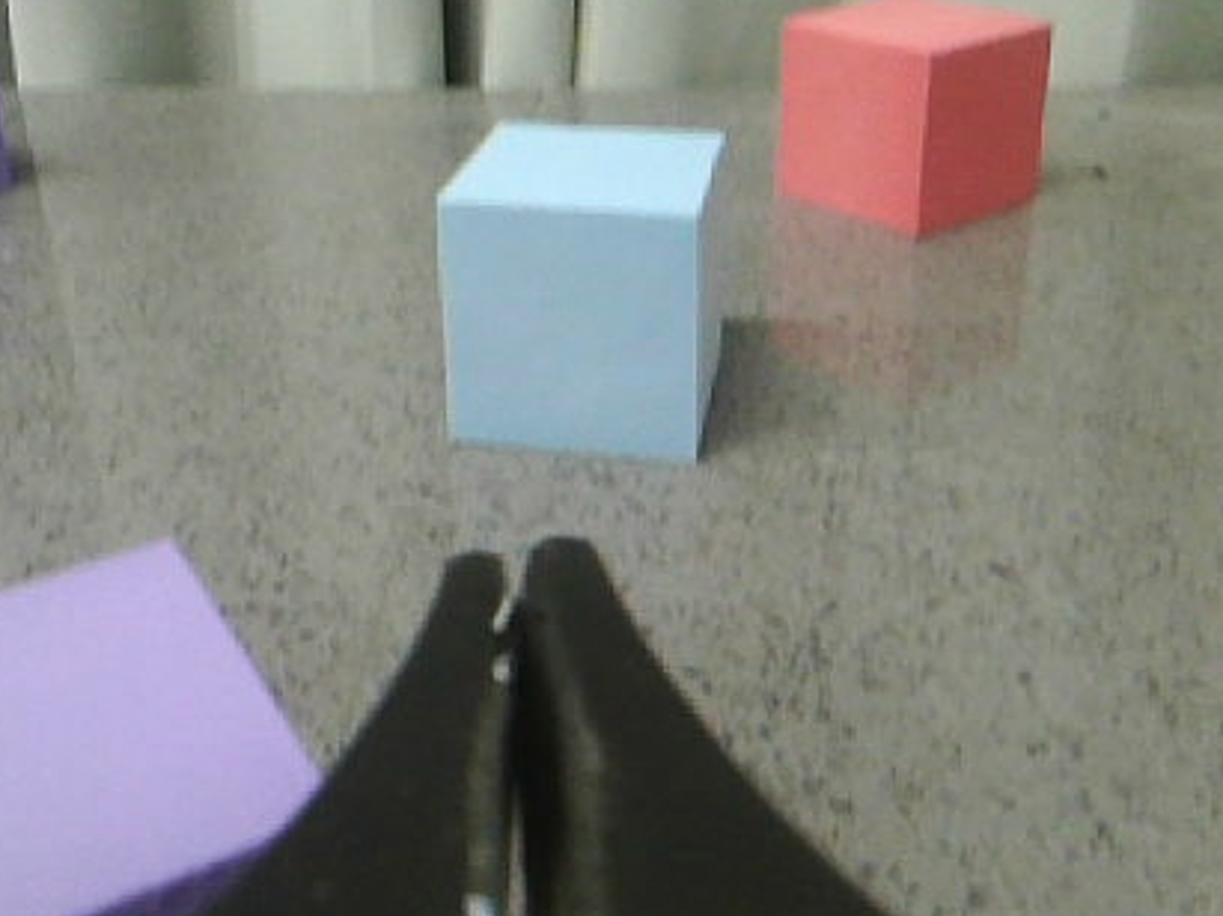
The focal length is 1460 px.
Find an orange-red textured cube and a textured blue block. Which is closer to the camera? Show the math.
Orange-red textured cube: pixel (915, 90), depth: about 44.7 cm
Textured blue block: pixel (581, 307), depth: about 33.1 cm
Comparison: 33.1 < 44.7
Closer to the camera: textured blue block
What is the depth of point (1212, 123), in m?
0.560
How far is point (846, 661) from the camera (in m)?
0.268
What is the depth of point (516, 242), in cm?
32.9
